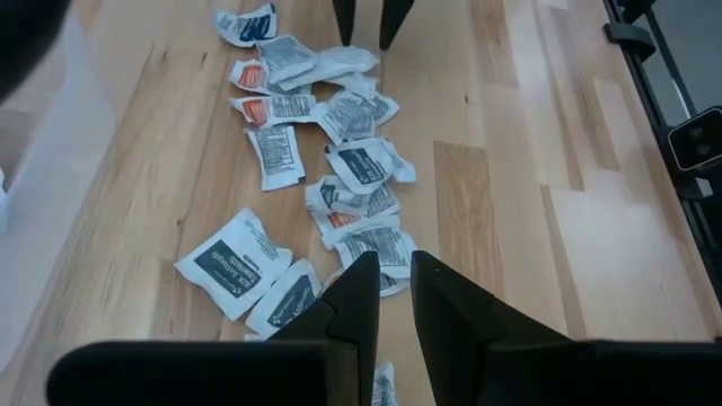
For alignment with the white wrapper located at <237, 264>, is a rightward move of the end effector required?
Nope.
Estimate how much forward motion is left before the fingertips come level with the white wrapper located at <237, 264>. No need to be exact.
9 centimeters.
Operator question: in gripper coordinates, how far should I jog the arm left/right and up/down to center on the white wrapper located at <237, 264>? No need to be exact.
Left by 8 centimeters; down by 5 centimeters.
